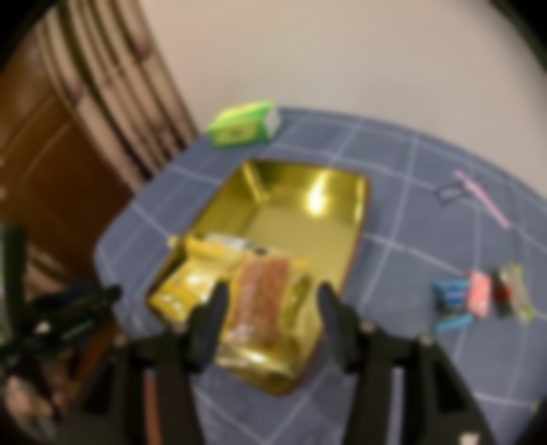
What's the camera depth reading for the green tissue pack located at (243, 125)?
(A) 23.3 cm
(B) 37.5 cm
B

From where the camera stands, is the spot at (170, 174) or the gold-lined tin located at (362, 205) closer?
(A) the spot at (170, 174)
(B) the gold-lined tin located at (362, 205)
B

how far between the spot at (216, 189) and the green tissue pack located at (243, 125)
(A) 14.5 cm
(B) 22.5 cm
A

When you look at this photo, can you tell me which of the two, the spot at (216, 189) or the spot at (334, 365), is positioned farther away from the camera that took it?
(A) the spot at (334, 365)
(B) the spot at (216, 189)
B

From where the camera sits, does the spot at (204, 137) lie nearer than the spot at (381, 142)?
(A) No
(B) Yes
A

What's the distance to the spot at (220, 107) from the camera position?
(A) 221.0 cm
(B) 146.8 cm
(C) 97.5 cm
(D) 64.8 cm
D

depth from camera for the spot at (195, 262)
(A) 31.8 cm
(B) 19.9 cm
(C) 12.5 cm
B

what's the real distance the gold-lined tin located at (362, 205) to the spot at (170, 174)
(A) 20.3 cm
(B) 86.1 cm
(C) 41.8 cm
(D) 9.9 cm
C

